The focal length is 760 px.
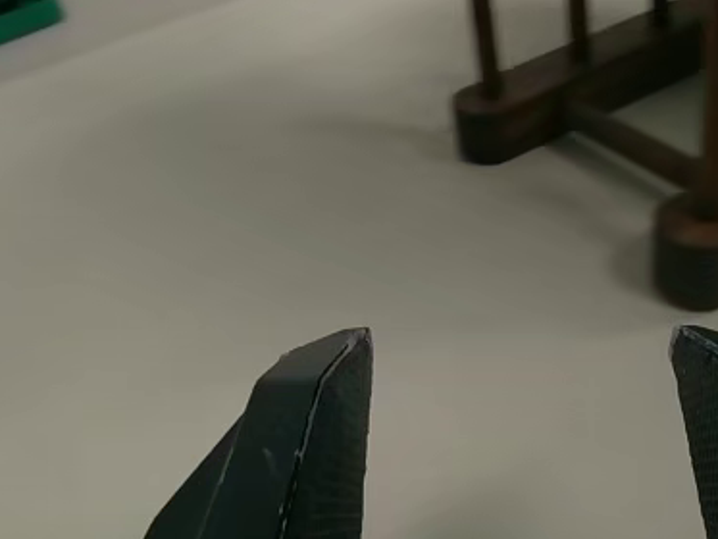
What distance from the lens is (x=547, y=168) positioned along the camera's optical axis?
242mm

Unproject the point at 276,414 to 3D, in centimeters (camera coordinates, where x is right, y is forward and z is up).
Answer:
(-0.8, 7.5, -1.4)

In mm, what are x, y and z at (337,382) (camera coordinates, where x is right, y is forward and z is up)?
(-2, 85, -12)

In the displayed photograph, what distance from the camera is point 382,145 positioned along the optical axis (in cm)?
27.4

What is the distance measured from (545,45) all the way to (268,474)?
277 mm

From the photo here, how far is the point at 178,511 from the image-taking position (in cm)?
6.9

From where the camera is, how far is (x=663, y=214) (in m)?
0.180

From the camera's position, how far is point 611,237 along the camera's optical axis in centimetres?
20.8

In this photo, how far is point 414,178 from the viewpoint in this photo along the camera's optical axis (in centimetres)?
25.3

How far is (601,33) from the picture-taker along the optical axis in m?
0.271

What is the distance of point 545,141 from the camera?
25.3 cm

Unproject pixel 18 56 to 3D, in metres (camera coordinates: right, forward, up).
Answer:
(-0.190, 0.453, 0.120)

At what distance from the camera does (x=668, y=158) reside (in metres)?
0.209
